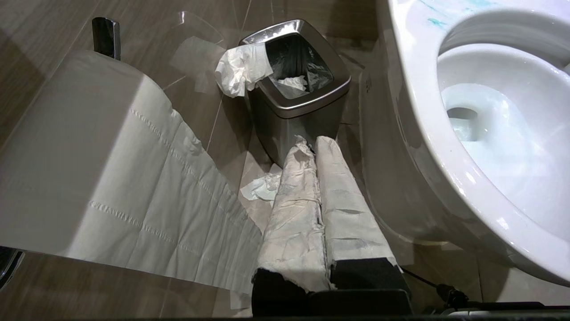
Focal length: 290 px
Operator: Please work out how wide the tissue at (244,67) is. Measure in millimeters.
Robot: The span of the tissue at (244,67) from edge to edge is 102 mm.
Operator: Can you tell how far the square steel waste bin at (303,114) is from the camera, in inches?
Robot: The camera is separated from the square steel waste bin at (303,114) by 21.7 in.
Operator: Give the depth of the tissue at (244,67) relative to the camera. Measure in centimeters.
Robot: Along the camera's viewing axis, the tissue at (244,67) is 55.7 cm out.
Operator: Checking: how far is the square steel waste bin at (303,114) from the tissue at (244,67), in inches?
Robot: Measured point to point, the square steel waste bin at (303,114) and the tissue at (244,67) are 5.7 in apart.
